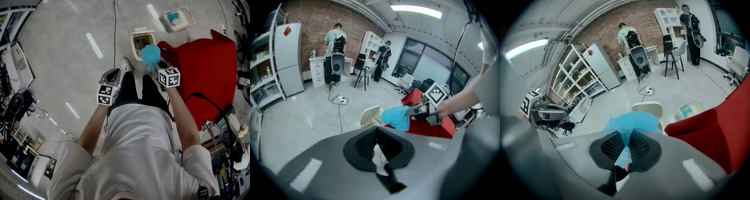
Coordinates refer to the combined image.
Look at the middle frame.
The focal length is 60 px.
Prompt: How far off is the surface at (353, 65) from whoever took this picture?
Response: About 2.25 m.

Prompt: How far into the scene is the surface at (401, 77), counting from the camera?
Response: About 2.89 m.

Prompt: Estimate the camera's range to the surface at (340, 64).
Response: About 1.12 m.

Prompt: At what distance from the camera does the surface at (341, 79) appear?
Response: About 1.73 m.

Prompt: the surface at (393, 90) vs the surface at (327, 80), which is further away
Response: The surface at (393, 90).

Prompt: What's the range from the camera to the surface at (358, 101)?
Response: About 1.33 m.

